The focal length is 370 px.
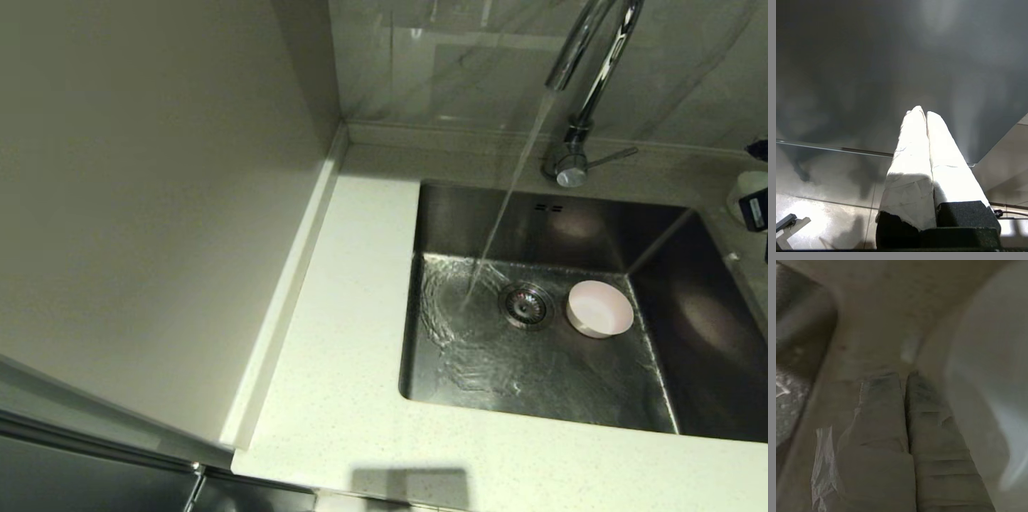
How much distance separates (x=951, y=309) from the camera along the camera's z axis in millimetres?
205

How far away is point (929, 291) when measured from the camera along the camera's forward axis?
198 mm

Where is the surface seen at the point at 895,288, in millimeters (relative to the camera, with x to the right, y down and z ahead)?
(-4, -49, 188)

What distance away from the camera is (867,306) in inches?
7.13

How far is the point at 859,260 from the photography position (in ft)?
0.585

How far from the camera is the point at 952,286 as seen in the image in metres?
0.206

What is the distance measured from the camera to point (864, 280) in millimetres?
180

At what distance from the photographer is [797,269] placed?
165mm

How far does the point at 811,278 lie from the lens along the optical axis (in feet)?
0.556

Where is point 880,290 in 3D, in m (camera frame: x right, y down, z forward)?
(-0.011, -0.047, 0.184)

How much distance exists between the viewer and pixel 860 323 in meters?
0.180
